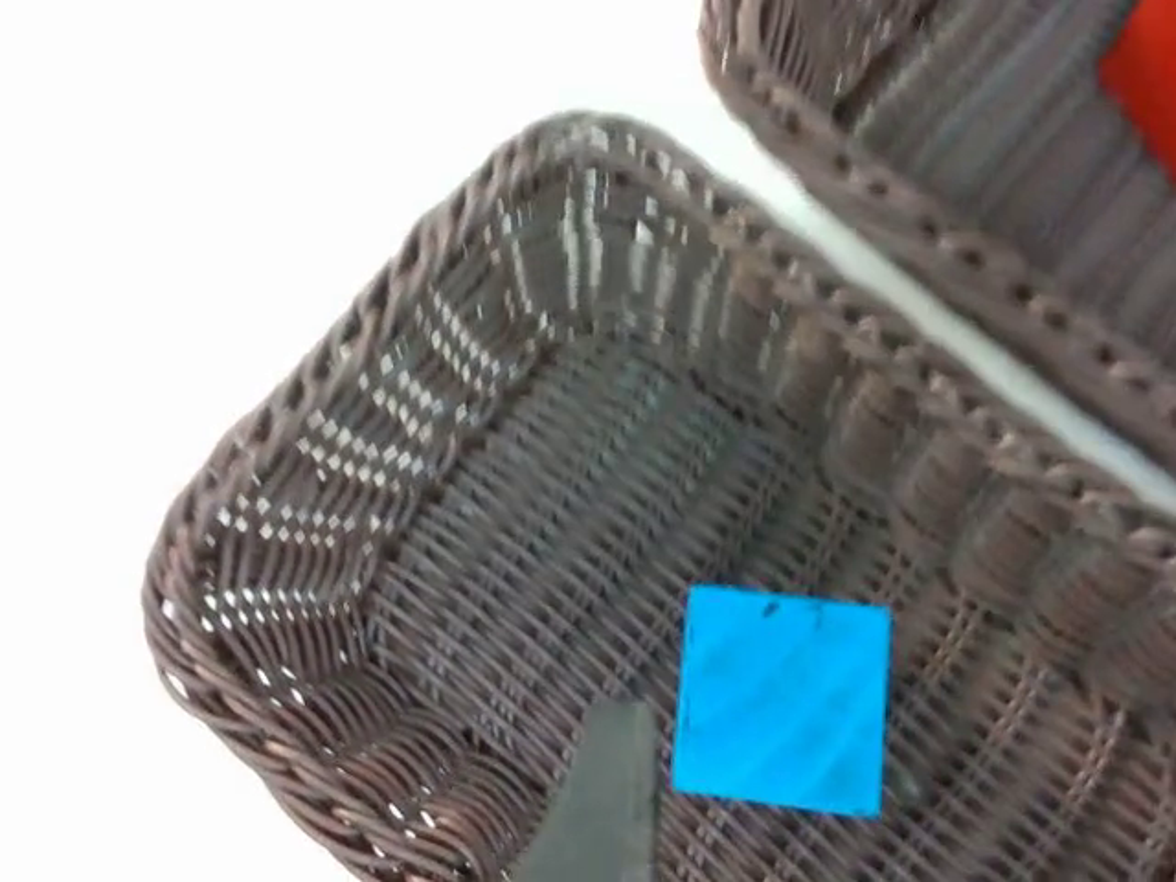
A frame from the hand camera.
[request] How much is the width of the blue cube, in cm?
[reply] 4.8 cm
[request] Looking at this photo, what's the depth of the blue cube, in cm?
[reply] 27.0 cm
